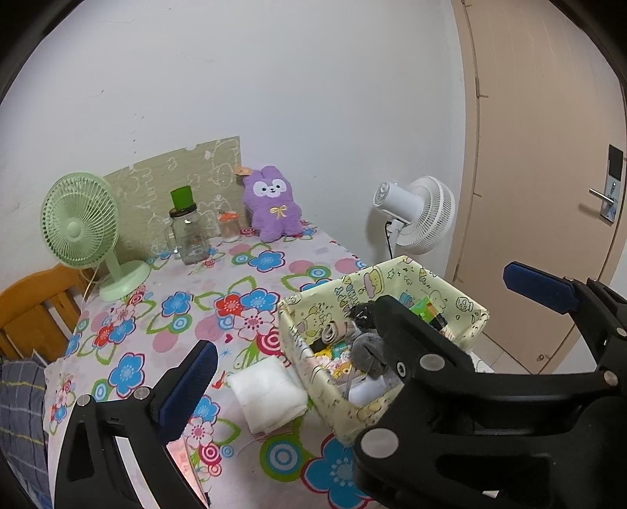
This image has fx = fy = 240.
Could you tell me how far apart the point at (245, 435) and the point at (508, 297) really are in centimeters? Number only.
Answer:
129.5
What is the depth value of the point at (406, 413) in centimeters? Number only.
Answer:
4.7
How far away does the point at (183, 285) sit from the point where this was shot in centimeters? Number only.
Answer:
47.8
So how far away from us is the point at (410, 283) in this picture in centimeters? Number only.
Answer:
32.3
How far apart, point to point, are the point at (406, 413) and the point at (274, 213) in centimeters? Number only.
Answer:
59.7
